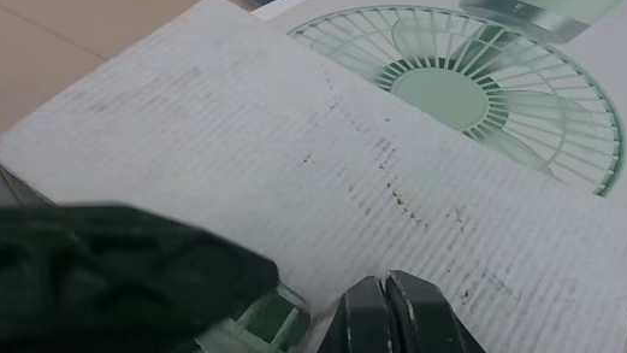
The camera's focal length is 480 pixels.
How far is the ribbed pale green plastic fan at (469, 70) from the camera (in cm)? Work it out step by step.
Real span ≈ 10.4 cm
Edge pixels: (351, 9), (623, 149)
Span in pixels = √((623 - 351)² + (149 - 9)²) = 306 px
Depth = focal length · real span / span in pixels = 480 · 10.4 / 306 = 16.3 cm
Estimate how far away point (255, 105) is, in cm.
13.4
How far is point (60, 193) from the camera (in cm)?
11.0
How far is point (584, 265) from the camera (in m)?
0.110
